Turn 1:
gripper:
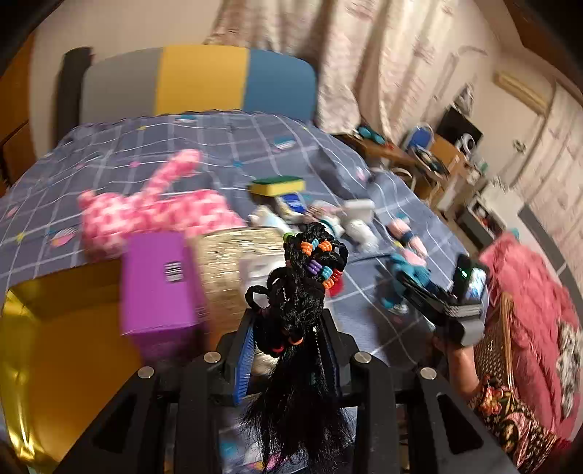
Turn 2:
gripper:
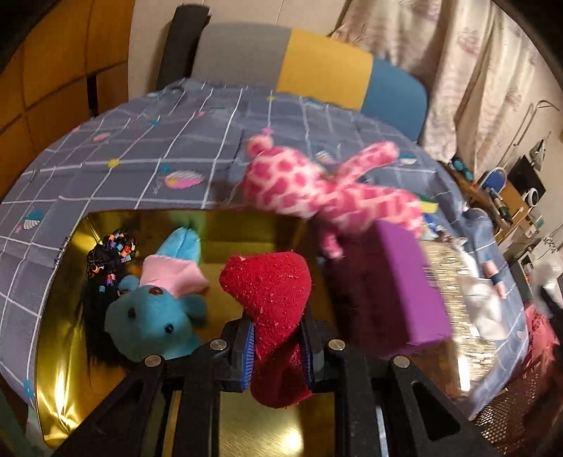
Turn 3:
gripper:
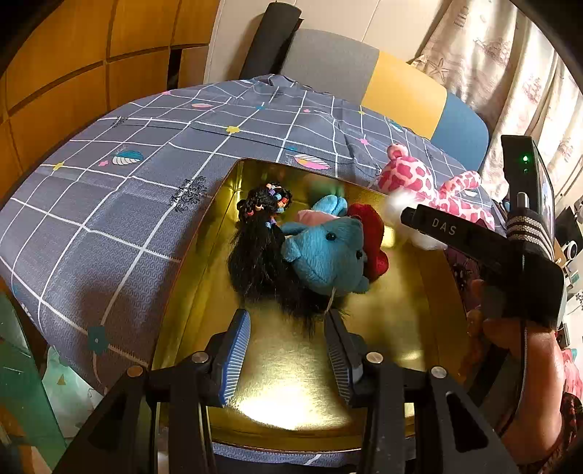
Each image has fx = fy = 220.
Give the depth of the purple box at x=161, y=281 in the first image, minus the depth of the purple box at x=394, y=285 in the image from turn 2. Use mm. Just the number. 37
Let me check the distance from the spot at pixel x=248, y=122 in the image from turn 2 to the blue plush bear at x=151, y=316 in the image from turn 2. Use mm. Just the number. 518
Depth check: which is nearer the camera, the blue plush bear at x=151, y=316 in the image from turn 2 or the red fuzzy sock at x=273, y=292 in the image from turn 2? red fuzzy sock
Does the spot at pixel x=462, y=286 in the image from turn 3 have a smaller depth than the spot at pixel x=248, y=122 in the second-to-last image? Yes.
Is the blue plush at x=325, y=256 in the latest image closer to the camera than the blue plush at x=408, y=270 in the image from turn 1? Yes.
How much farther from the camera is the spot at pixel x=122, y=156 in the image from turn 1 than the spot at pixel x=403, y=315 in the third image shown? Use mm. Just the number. 240
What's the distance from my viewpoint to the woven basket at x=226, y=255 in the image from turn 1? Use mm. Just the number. 212
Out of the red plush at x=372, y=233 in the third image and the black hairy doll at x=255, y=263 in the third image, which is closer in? black hairy doll
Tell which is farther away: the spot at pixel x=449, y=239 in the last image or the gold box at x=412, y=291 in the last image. gold box at x=412, y=291 in the last image
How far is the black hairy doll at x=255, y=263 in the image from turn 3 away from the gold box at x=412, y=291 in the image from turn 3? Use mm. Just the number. 200
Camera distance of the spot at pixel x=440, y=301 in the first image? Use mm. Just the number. 259
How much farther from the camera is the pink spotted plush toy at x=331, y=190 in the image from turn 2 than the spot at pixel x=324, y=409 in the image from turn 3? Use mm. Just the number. 78
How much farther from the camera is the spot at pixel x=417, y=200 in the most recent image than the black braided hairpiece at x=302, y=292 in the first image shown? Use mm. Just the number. 155
